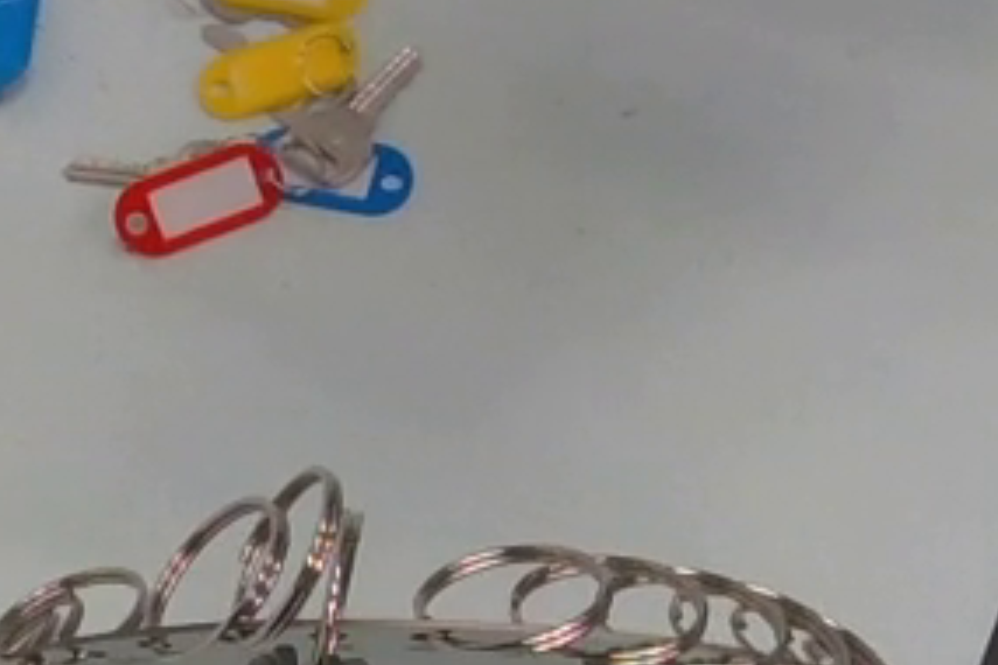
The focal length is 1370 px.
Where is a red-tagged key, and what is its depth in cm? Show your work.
Location: (215, 194)
Opposite edges: (120, 230), (280, 168)
Span in the image = √((280 − 120)² + (230 − 168)²) = 172 px
True span ≈ 4.8 cm
Depth = focal length × true span ÷ span in the image = 1370 × 4.8 ÷ 172 = 38.2 cm
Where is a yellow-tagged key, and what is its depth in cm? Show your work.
Location: (260, 78)
Opposite edges: (200, 95), (354, 50)
Span in the image = √((354 − 200)² + (95 − 50)²) = 160 px
True span ≈ 4.7 cm
Depth = focal length × true span ÷ span in the image = 1370 × 4.7 ÷ 160 = 40.2 cm
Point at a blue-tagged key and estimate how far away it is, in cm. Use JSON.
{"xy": [5, 29], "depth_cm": 41.1}
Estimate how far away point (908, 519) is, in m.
0.339
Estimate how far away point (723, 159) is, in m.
0.377
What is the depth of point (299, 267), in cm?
38.3
